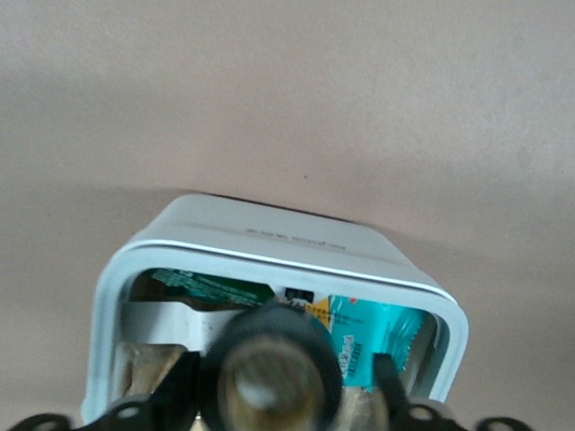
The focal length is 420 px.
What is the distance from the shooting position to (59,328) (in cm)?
28.6

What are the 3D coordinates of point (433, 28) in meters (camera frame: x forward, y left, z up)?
(0.251, -0.088, 0.113)

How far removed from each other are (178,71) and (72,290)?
0.157 m

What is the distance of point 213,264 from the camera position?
0.152m

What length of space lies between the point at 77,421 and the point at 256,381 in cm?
23.4

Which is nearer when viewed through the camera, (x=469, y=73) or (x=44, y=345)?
(x=469, y=73)

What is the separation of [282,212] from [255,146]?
45 mm

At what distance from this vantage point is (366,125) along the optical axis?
263 mm

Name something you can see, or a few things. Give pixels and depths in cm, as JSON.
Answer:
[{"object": "bin", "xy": [275, 251], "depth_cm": 16.9}, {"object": "pale core", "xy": [271, 379], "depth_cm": 14.4}]

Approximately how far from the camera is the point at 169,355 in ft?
0.579

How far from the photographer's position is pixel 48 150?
25.7 centimetres

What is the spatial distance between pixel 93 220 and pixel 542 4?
0.308 metres

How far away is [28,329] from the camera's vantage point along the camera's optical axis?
0.935 feet

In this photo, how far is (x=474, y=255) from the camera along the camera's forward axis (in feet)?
0.950

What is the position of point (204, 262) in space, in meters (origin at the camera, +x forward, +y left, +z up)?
(0.152, 0.030, -0.017)

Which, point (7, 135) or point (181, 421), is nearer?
point (181, 421)

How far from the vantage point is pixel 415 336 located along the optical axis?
0.175m
